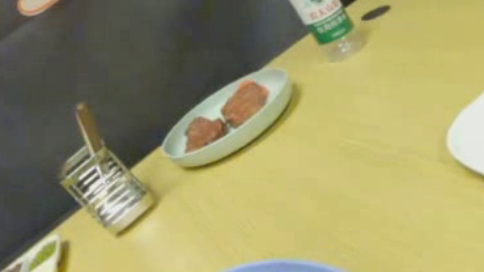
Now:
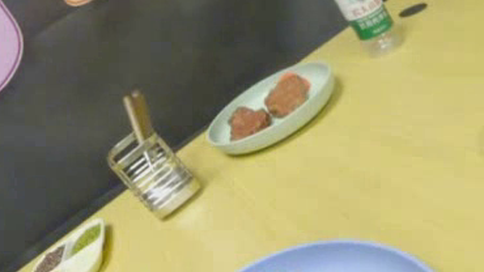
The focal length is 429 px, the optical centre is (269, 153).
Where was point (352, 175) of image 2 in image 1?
[307, 186]
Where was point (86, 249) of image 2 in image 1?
[42, 266]
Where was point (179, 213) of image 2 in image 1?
[133, 229]
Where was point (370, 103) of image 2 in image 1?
[328, 110]
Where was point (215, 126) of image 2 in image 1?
[171, 138]
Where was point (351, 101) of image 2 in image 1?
[308, 108]
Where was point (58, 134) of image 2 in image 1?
[14, 147]
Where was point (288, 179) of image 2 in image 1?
[241, 191]
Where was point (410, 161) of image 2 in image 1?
[367, 170]
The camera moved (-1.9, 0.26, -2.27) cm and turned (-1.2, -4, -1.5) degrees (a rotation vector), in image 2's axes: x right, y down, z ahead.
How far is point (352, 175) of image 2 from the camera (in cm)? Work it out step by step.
Same point in image 1: (307, 186)
Lens distortion: too large to triangulate
Estimated depth ~ 38.3 cm
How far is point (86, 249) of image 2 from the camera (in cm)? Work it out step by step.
Same point in image 1: (42, 266)
Lens distortion: too large to triangulate
Estimated depth ~ 54.9 cm
